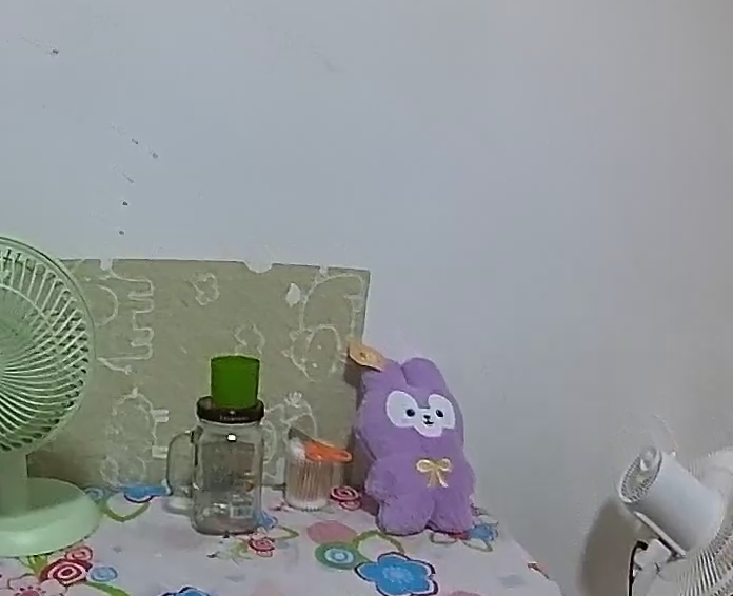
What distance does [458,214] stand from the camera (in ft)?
2.836

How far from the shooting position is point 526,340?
3.011ft

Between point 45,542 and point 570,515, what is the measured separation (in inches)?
31.29

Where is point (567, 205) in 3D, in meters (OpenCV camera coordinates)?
(0.296, -0.146, 0.920)

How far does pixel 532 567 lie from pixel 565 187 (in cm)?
52.6

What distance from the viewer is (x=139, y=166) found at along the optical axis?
0.728m

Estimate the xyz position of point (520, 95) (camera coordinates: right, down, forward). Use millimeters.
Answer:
(229, -294, 881)

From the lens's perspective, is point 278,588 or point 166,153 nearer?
point 278,588

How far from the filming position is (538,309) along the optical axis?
92.0 centimetres

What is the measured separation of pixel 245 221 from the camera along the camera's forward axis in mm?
775

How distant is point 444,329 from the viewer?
874mm

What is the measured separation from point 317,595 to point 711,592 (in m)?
0.589

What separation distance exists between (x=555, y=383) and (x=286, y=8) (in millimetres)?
627

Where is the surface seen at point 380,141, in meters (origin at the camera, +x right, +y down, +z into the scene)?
(0.026, -0.201, 0.821)

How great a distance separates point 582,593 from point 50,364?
0.952m

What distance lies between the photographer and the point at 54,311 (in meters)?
0.509

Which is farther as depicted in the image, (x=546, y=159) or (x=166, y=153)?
(x=546, y=159)

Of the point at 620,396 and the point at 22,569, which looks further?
the point at 620,396

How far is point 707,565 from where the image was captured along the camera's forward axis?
0.795 metres

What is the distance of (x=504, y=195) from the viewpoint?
886mm

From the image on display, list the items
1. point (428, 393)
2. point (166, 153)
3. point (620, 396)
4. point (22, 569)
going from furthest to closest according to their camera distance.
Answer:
point (620, 396) → point (428, 393) → point (166, 153) → point (22, 569)

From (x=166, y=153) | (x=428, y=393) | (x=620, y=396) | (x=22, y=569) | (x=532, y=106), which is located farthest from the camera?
(x=620, y=396)

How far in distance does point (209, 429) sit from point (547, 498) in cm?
57.9
